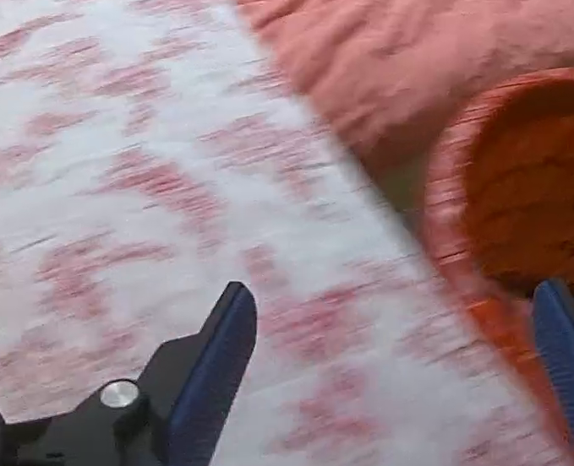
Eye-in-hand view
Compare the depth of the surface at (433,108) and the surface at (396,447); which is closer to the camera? The surface at (396,447)
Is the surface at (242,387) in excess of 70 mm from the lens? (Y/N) Y
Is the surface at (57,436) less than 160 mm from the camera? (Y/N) Y
